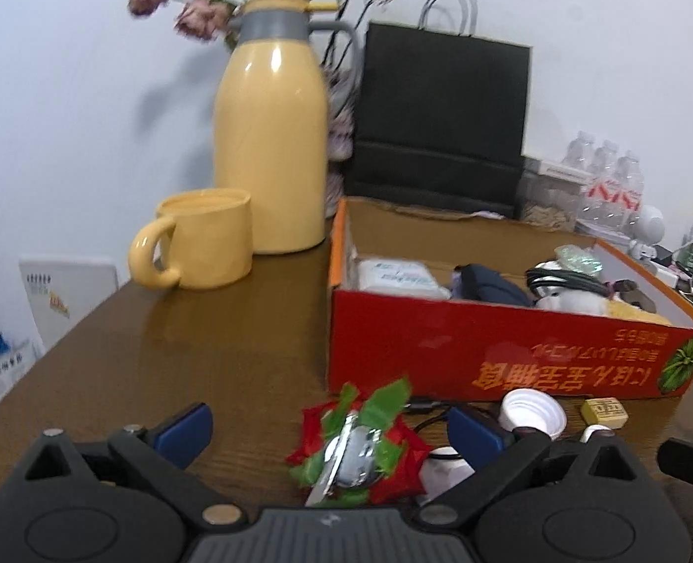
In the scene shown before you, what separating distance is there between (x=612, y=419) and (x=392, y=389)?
167mm

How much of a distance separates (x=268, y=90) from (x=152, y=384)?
309mm

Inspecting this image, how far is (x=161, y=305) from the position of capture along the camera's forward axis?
0.298 m

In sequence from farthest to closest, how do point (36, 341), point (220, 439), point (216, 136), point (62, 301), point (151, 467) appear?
point (36, 341)
point (62, 301)
point (216, 136)
point (220, 439)
point (151, 467)

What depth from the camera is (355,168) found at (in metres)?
0.539

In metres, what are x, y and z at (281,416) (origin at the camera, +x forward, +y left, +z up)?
(0.193, 0.036, -0.075)

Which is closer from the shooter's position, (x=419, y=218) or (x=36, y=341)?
(x=419, y=218)

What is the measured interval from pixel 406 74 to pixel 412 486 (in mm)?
526

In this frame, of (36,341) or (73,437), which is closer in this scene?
(73,437)

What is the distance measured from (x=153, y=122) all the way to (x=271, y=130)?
0.438m

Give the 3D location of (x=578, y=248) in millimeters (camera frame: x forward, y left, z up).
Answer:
(368, -271, 45)

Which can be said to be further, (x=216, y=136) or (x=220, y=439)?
(x=216, y=136)

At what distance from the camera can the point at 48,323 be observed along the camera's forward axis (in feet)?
2.808

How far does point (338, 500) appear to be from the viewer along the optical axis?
0.128 m

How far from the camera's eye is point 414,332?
0.188 metres

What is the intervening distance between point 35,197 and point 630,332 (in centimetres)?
116.7

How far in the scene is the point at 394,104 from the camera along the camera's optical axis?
0.497 m

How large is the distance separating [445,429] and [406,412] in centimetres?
2.5

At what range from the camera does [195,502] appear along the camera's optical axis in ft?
0.187

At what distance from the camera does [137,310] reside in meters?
0.288

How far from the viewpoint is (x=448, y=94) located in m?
0.481

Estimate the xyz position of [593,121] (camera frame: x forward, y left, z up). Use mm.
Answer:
(548, -479, 326)

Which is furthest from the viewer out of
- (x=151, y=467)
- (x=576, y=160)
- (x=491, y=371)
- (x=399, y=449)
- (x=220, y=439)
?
(x=576, y=160)
